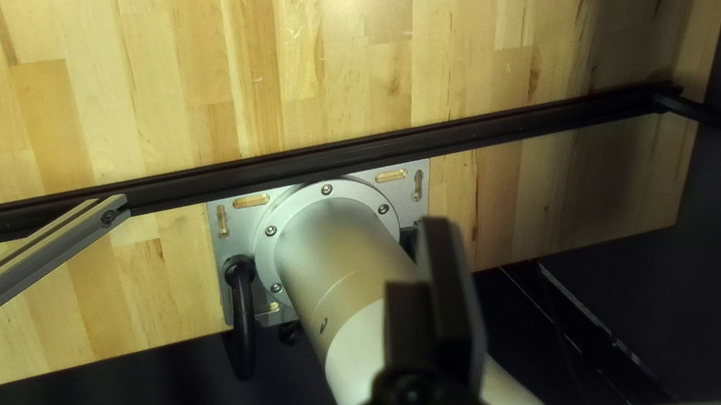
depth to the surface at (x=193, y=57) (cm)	51.7
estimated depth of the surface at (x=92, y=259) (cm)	55.6
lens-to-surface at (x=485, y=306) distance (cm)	96.9
